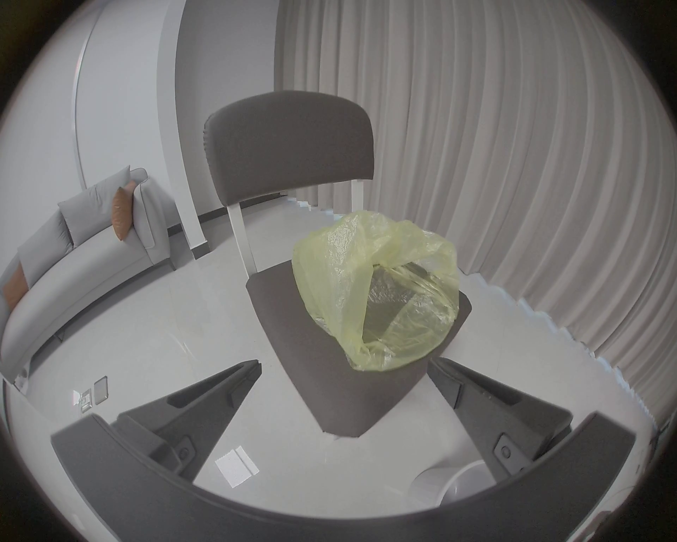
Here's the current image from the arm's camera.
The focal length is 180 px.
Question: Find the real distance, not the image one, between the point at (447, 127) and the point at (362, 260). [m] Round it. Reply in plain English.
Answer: The vector from the point at (447, 127) to the point at (362, 260) has a length of 1.22 m.

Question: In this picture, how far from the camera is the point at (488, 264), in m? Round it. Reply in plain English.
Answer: The point at (488, 264) sits 1.05 m from the camera.

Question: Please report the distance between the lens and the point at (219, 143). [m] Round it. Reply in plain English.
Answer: Relative to the camera, the point at (219, 143) sits at a depth of 0.24 m.

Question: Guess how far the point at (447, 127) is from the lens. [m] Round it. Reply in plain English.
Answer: The depth of the point at (447, 127) is 0.80 m.

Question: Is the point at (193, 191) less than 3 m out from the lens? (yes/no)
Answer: Yes

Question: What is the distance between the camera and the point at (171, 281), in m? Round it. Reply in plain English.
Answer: From where the picture was taken, the point at (171, 281) is about 0.99 m away.

